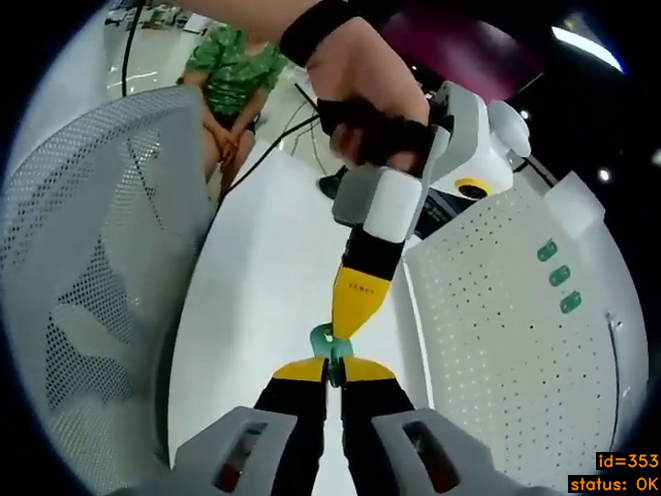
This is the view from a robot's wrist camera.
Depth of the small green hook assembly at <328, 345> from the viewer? 0.125 m
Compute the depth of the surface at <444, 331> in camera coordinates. 0.376 m
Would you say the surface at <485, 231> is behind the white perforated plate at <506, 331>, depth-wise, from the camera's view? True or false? True
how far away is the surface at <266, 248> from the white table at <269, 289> 0.063 m
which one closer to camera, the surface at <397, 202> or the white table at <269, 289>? The surface at <397, 202>
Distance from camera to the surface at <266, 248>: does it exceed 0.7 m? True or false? False
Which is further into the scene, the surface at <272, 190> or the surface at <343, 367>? The surface at <272, 190>
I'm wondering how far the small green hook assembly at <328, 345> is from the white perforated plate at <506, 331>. 0.340 m
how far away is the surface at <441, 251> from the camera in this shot 0.450 m
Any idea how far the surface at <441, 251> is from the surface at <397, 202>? 0.419 m
